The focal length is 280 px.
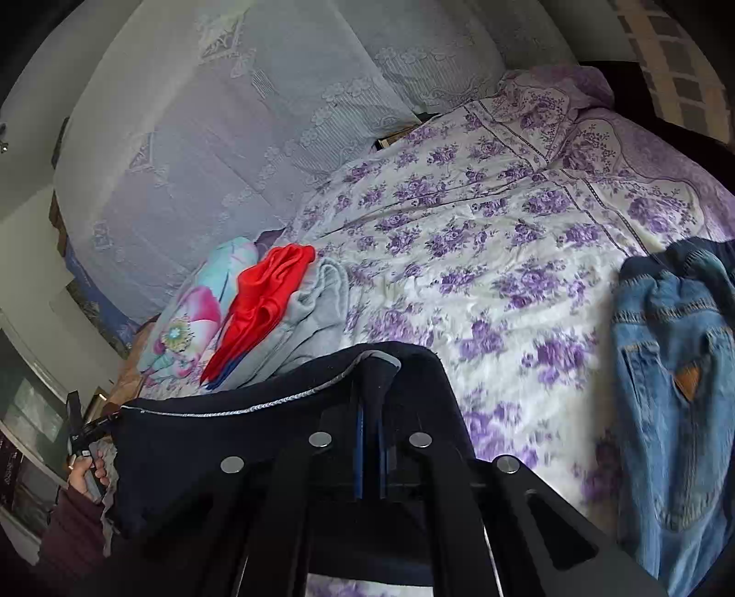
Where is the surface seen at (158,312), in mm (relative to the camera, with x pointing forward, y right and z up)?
(1022, -954, 6)

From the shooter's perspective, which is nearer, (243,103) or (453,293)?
(453,293)

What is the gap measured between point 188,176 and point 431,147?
687mm

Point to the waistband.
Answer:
(257,404)

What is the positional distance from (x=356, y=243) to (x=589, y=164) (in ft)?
1.390

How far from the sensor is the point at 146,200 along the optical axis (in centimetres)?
67.5

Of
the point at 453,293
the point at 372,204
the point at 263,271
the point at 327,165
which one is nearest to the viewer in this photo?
the point at 453,293

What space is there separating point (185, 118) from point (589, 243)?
0.926 meters

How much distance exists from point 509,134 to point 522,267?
0.318 m

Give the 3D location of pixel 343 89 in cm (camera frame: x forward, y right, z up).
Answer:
(44.9, -5.3, 46.2)

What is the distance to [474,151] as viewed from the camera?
0.429 meters

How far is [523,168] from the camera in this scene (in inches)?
14.31

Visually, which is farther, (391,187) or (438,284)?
(391,187)

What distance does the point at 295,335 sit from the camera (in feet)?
1.041

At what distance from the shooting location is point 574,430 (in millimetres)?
138

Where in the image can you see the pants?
[207,455]

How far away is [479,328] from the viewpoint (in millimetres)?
246

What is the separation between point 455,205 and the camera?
407 millimetres

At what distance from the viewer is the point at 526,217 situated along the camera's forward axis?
31.0 centimetres
